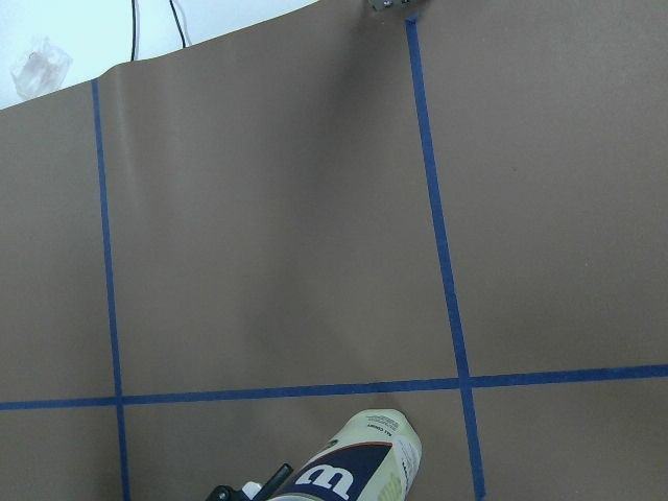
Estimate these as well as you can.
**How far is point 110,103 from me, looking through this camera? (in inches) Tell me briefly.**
Point 110,103 lies at roughly 23.6 in from the camera.

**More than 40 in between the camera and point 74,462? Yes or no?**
no

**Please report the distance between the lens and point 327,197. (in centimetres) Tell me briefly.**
From the lens, point 327,197 is about 49.8 cm away.

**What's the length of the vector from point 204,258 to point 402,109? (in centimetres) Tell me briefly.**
distance from point 204,258 to point 402,109 is roughly 27.0 cm

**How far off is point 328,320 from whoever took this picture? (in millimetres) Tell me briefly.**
Looking through the camera, point 328,320 is about 492 mm away.

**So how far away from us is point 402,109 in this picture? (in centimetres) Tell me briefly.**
Measured from the camera, point 402,109 is 47.6 cm away.

